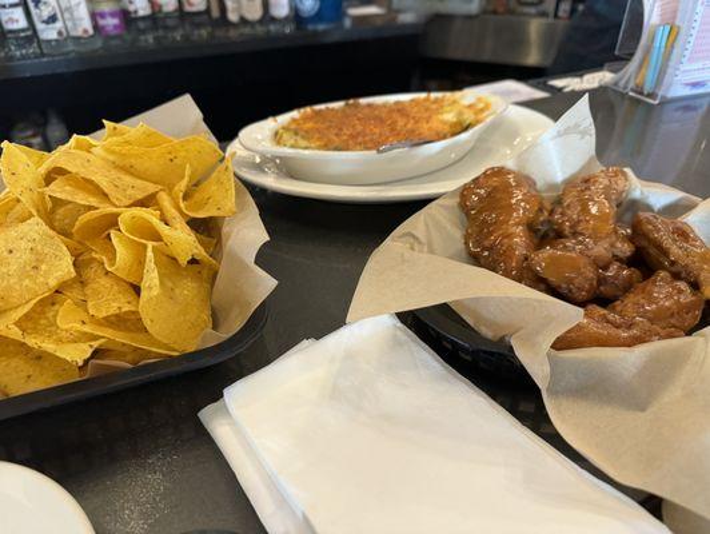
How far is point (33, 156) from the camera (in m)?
0.302
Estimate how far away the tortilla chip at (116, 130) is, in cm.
31.9
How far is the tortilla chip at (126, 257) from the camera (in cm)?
25.0
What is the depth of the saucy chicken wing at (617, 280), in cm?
24.7
